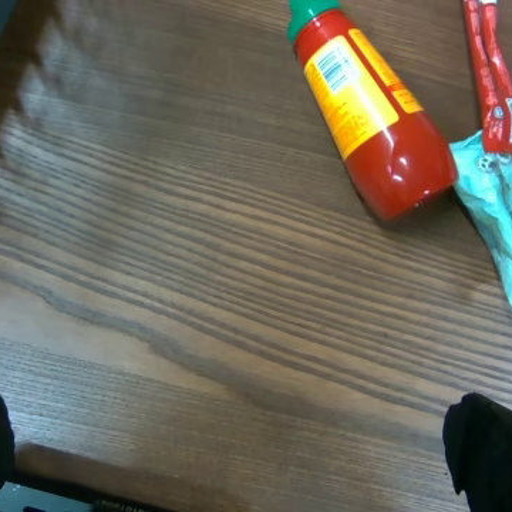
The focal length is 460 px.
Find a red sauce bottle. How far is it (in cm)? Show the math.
Location: (391, 142)
Opposite edges: (325, 118), (400, 80)
Size in pixels = √((400 - 325)² + (118 - 80)²) = 84 px
Real size ≈ 5.2 cm
Distance from the camera = focal length × real size / size in pixels = 460 × 5.2 / 84 = 28.5 cm
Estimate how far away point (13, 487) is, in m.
0.292
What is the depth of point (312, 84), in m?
0.320
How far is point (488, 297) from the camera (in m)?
0.336
